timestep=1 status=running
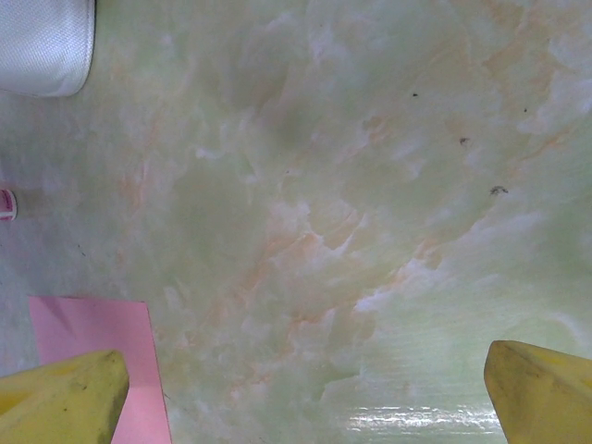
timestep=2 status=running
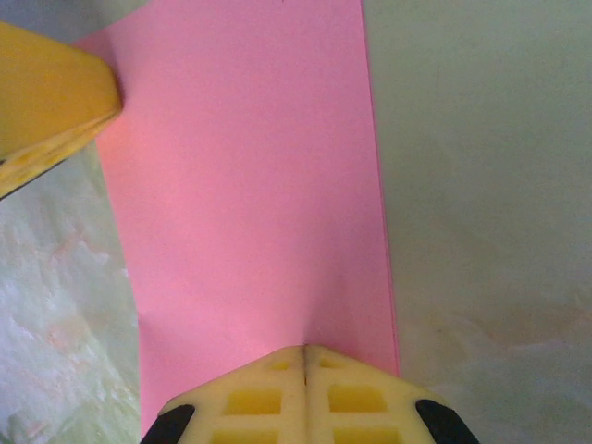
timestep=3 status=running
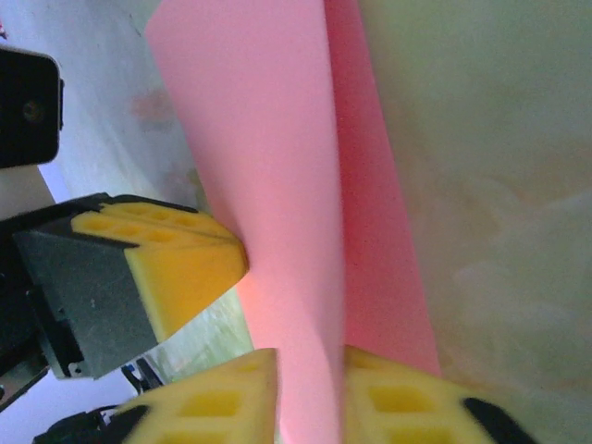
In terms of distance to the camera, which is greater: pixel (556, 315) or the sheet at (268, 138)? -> sheet at (268, 138)
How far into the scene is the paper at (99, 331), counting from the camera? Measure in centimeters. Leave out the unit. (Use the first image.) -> 26.8
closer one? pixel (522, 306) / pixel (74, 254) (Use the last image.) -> pixel (522, 306)
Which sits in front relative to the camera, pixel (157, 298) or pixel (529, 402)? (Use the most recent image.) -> pixel (529, 402)
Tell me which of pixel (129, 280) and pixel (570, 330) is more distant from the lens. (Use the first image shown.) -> pixel (129, 280)
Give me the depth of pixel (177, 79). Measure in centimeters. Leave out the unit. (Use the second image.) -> 9.4
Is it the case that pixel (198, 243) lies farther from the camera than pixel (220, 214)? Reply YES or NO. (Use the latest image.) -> NO
